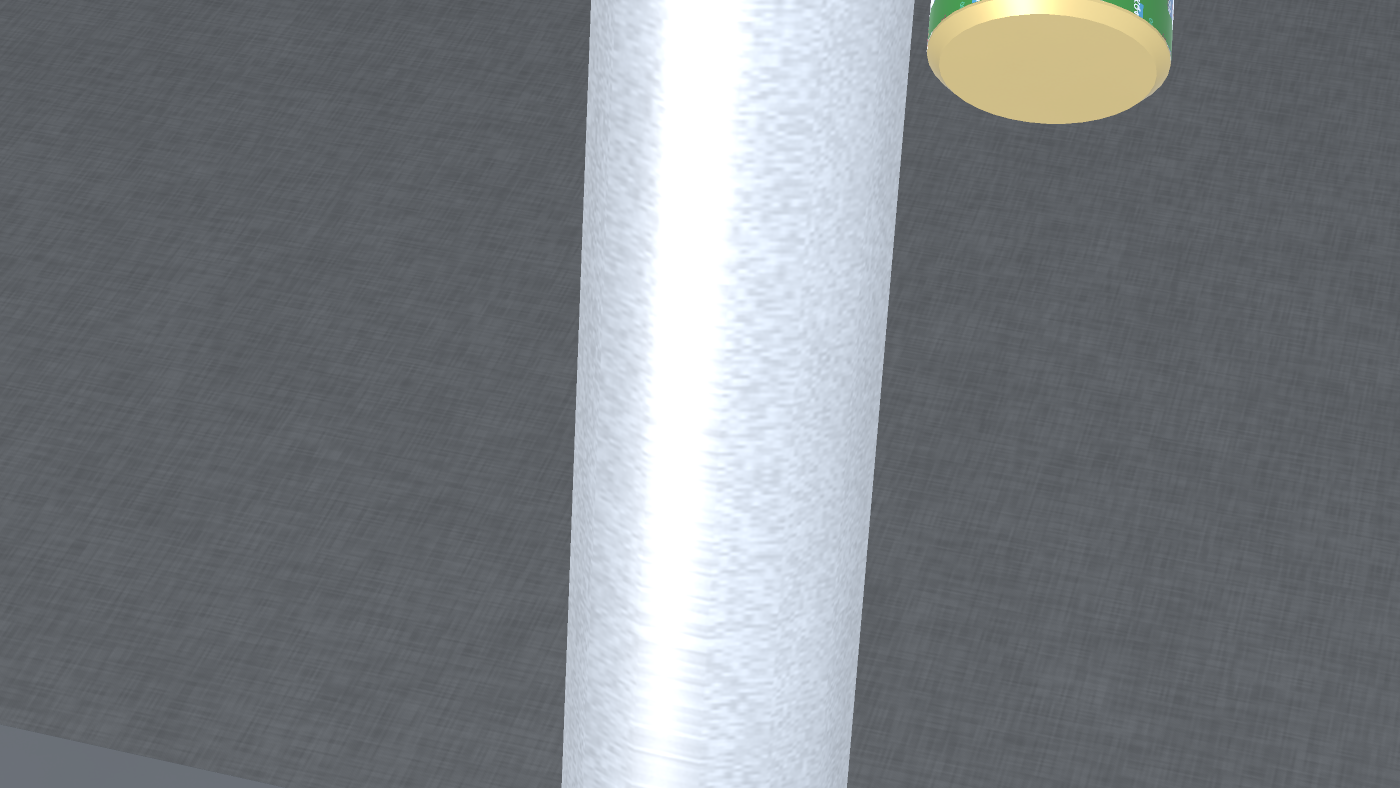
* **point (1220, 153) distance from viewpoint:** 2.59 metres.
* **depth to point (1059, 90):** 0.97 metres.
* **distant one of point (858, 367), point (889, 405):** Point (889, 405).
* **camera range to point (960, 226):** 2.51 metres.
